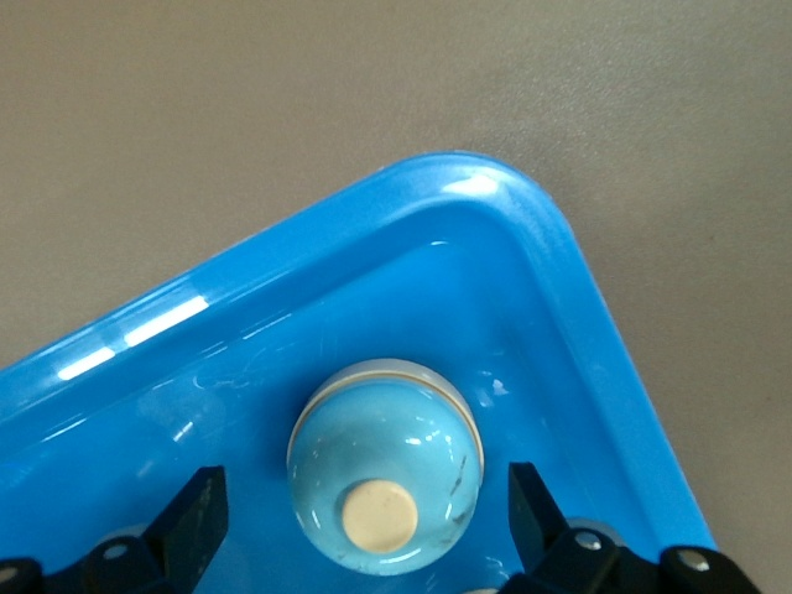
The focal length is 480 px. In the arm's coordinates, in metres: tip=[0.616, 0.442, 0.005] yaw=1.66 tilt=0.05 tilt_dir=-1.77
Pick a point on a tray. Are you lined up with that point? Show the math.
Tray: at (443, 265)
Spot straight below the gripper: (367, 473)
Gap right in the picture ≈ 0.026 m
Gap up in the picture ≈ 0.071 m
Picture right, in the arm's axes = (cos(yaw), sin(yaw)) = (cos(1.66), sin(1.66)) = (-0.089, 0.996)
Picture up, in the arm's axes = (-sin(yaw), cos(yaw)) = (-0.996, -0.089)
Move = gap right × picture right + gap up × picture up = 0.026 × (-0.089, 0.996) + 0.071 × (-0.996, -0.089) = (-0.073, 0.020) m
New position = tip + move = (0.616, 0.442) + (-0.073, 0.020) = (0.543, 0.462) m
Distance to move = √((-0.073)² + 0.020²) = 0.076 m
Lined up (within 0.02 m)? 0.076 ≥ 0.02, so no
